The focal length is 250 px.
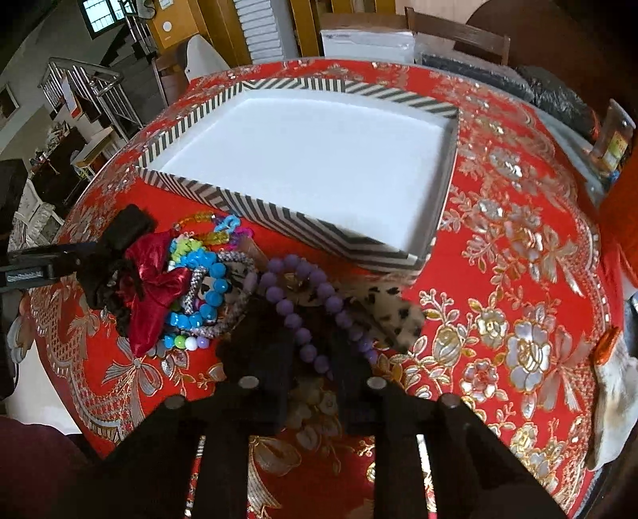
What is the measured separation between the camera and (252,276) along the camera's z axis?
140 millimetres

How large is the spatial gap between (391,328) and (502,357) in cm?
9.1

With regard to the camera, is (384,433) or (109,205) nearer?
(384,433)

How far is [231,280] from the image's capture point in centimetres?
14.6

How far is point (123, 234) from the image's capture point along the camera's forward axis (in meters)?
0.18

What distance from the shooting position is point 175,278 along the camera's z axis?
0.469 ft

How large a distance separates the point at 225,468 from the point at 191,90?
76.3cm

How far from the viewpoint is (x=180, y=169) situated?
252mm

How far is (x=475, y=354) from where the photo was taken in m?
0.12

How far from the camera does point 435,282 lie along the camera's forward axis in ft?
0.48

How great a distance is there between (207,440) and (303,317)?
0.278 feet

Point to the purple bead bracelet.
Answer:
[303,308]

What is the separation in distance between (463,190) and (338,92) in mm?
196

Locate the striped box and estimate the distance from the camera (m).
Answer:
(343, 236), 0.134 m

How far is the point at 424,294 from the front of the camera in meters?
0.14

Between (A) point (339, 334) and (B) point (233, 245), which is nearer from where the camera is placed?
(A) point (339, 334)

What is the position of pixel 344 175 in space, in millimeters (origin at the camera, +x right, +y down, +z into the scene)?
(32, -85, 198)

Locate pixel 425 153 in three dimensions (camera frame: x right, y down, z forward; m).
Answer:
(0.116, -0.119, 0.201)

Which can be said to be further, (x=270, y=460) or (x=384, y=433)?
(x=270, y=460)
